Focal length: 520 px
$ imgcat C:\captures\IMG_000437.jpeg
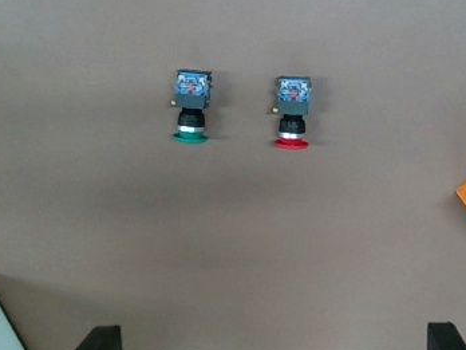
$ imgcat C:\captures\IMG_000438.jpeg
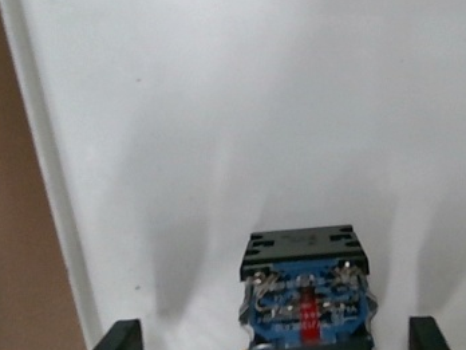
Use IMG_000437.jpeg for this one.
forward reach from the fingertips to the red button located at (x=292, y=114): 408 millimeters
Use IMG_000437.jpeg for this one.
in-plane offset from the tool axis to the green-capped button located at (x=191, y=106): 113 millimeters to the left, 54 millimeters up
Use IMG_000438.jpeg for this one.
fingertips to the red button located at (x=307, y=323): 10 millimeters to the right, 18 millimeters up, 31 millimeters back
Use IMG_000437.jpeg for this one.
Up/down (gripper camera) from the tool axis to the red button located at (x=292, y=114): up
